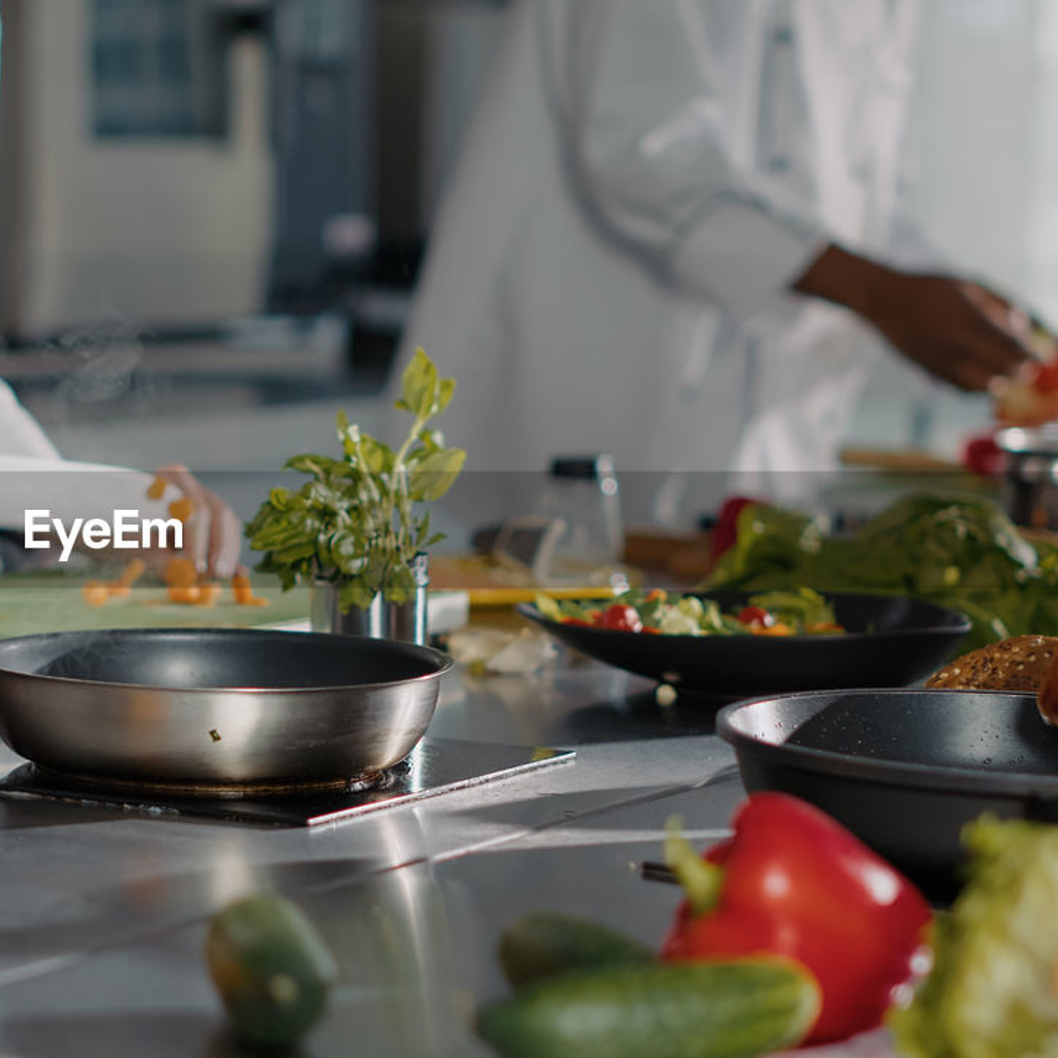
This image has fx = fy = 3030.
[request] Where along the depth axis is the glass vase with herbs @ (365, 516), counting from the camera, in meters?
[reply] Somewhere near 1.681 meters.
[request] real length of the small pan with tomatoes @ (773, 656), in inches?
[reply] It's about 10.2 inches long.
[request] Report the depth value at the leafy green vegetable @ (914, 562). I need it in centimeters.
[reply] It's 195.3 centimeters away.
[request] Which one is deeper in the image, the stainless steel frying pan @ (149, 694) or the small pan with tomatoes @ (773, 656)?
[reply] Probably the small pan with tomatoes.
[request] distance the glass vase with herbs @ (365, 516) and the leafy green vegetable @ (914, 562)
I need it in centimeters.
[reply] Close to 45.5 centimeters.
